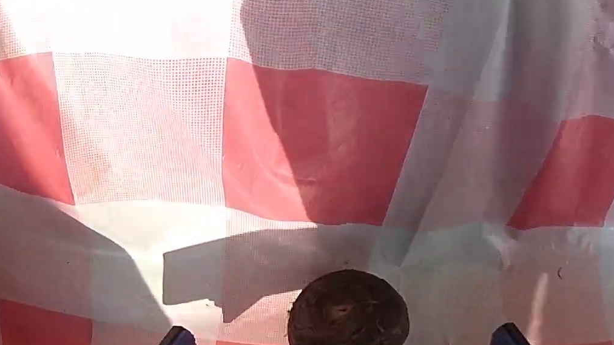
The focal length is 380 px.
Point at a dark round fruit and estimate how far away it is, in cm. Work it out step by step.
Position in the image: (347, 319)
Edge pixels: (288, 333), (407, 311)
Size in pixels = √((407 − 288)² + (333 − 311)²) = 121 px
Physical size ≈ 3.8 cm
Depth = focal length × physical size ÷ size in pixels = 380 × 3.8 ÷ 121 = 11.9 cm
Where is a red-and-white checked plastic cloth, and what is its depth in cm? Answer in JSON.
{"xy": [179, 76], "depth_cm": 8.3}
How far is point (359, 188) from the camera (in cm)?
11.6
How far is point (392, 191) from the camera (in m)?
0.118
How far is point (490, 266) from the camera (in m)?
0.144
